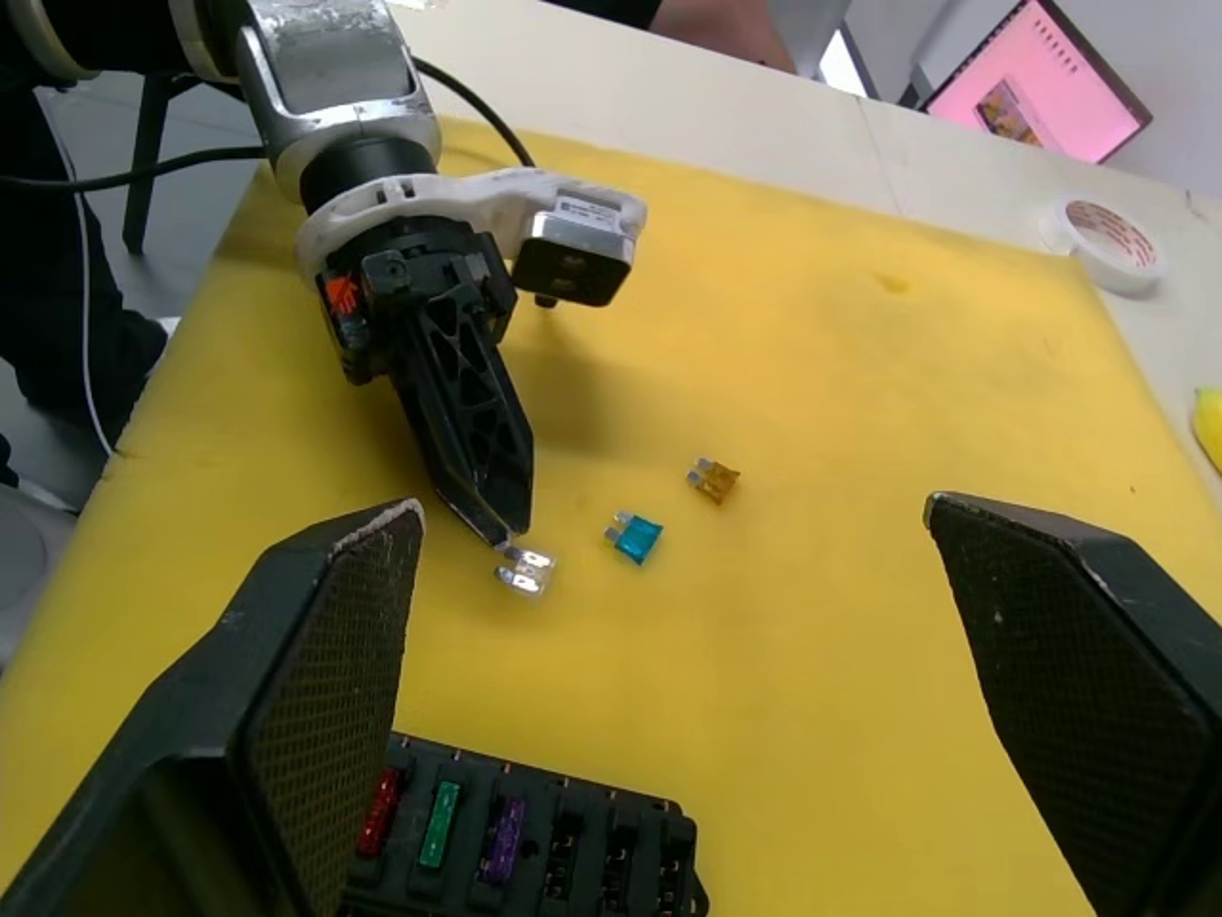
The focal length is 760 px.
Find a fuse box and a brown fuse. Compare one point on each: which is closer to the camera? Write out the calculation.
Fuse box: at (545, 841), depth ≈ 19.0 cm
Brown fuse: at (715, 480), depth ≈ 30.4 cm
Depths: 19.0 < 30.4
Answer: fuse box
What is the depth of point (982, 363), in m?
0.419
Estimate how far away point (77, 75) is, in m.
0.287
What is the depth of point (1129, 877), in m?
0.066
